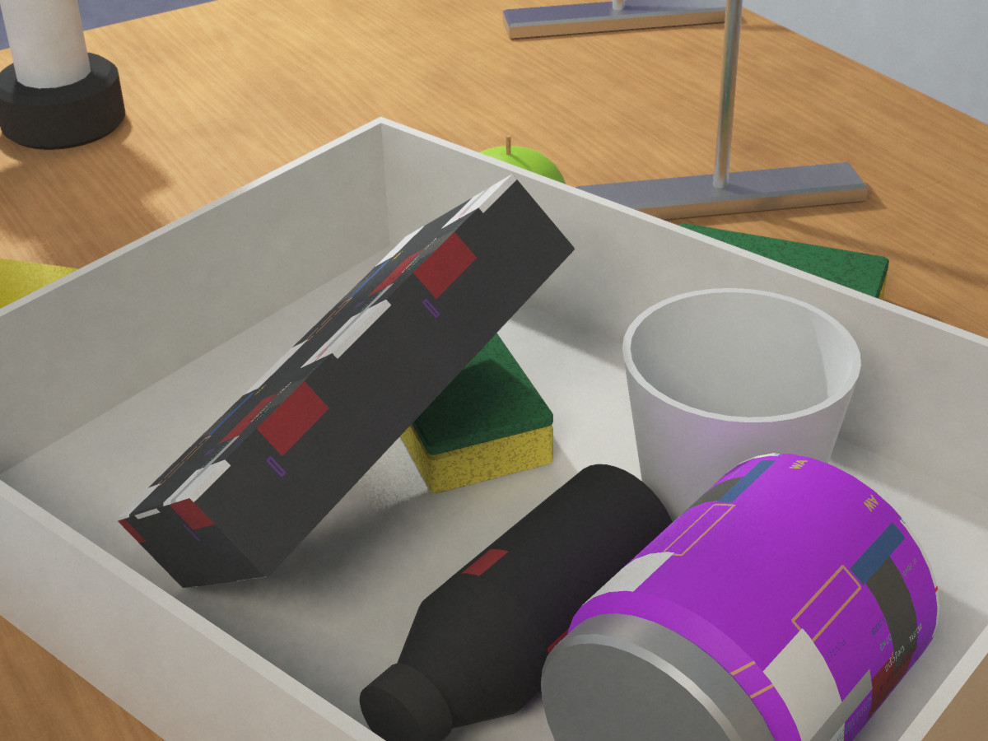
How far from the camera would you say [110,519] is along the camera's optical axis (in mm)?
608

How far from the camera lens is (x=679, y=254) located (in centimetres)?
65.3

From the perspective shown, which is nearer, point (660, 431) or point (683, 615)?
point (683, 615)

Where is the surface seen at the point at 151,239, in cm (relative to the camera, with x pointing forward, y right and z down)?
(65.3, -15.2, -5.8)

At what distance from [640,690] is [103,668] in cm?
20.3

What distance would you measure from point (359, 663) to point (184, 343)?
0.713 ft

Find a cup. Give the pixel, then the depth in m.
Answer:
(734, 377), 0.595 m

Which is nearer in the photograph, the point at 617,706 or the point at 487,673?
the point at 617,706

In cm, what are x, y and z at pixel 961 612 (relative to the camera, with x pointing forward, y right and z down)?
(55.4, 17.6, 9.2)

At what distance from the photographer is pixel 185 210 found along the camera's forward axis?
82.9cm

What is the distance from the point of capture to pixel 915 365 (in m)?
0.597

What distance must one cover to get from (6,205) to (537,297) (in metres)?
0.324

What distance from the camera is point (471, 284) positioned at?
54.6cm

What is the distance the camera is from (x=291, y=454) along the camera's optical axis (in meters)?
0.501

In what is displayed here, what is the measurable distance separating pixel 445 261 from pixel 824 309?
6.81 inches

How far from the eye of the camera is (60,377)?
2.102 ft

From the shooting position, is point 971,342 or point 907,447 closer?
point 971,342

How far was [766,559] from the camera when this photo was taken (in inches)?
17.73
